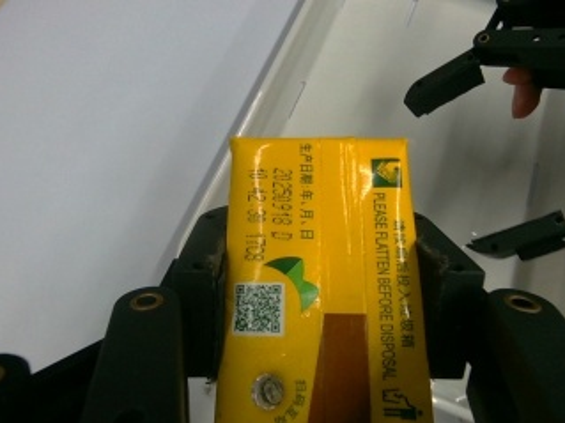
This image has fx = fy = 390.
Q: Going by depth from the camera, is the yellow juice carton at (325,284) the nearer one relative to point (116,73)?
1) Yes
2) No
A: 1
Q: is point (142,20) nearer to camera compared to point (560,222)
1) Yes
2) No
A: 2
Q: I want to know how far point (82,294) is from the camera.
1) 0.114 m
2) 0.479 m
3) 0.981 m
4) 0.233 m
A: 4
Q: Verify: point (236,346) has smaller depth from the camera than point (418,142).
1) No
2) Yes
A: 2
